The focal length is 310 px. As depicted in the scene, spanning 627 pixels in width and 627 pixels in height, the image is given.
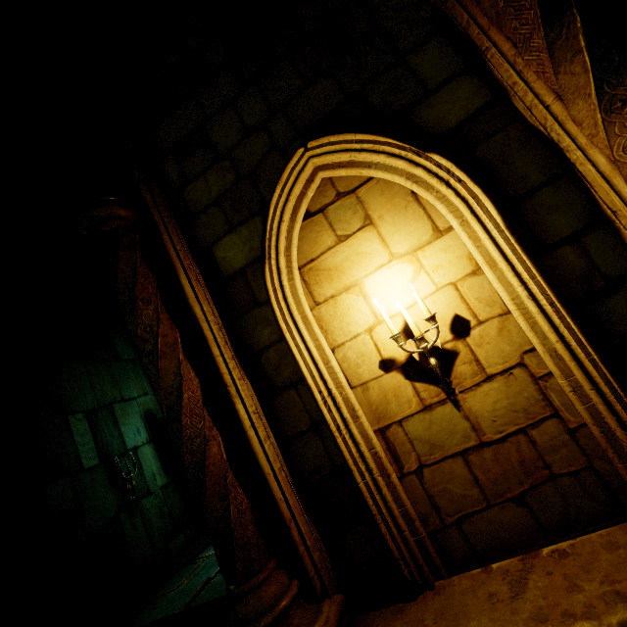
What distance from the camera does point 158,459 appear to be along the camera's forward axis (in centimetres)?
740

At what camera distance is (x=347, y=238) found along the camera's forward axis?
3.17 meters

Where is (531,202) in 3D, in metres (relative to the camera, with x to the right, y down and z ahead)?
(1.74, -0.89, 2.51)

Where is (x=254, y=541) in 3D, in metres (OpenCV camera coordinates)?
(-0.52, 1.99, 2.74)

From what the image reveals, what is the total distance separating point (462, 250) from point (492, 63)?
5.08 feet

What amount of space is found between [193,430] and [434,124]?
3.51 m

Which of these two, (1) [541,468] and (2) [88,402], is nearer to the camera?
(1) [541,468]

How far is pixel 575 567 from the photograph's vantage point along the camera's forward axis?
2.12 metres

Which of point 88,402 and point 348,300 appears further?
point 88,402

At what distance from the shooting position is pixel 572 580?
2.04 m

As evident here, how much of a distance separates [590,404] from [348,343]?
6.40 feet

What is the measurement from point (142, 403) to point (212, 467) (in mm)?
6073

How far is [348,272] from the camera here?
124 inches

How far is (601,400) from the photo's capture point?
2.28 meters

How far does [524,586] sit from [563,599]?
0.26 metres

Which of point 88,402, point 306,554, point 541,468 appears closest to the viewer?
point 541,468

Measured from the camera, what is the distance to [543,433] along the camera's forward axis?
255 cm

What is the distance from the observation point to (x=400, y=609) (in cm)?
251

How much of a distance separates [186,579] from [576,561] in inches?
250

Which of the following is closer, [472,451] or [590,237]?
[590,237]

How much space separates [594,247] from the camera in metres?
2.36

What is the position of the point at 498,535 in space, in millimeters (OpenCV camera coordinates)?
(1536, 1846, 2607)

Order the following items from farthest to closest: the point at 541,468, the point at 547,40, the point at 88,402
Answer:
the point at 88,402 > the point at 541,468 > the point at 547,40
